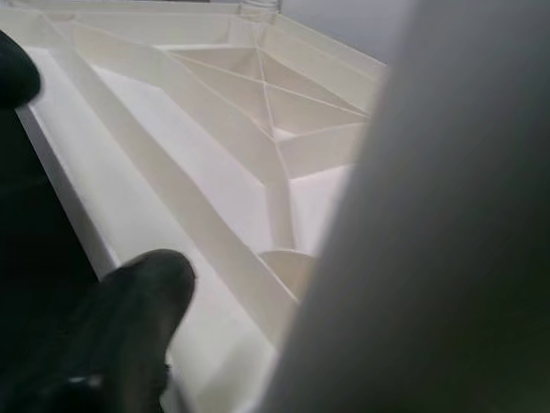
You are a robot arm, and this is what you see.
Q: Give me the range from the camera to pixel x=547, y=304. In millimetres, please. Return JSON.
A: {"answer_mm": 68}
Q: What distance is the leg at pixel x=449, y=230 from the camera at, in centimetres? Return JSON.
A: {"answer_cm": 7.5}
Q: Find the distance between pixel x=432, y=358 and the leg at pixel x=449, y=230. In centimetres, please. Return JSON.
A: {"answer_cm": 2.5}
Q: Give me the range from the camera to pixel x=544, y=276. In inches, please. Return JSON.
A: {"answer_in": 2.7}
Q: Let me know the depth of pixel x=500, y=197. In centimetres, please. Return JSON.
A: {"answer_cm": 6.9}
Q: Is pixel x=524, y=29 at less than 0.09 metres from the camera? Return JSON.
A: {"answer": true}
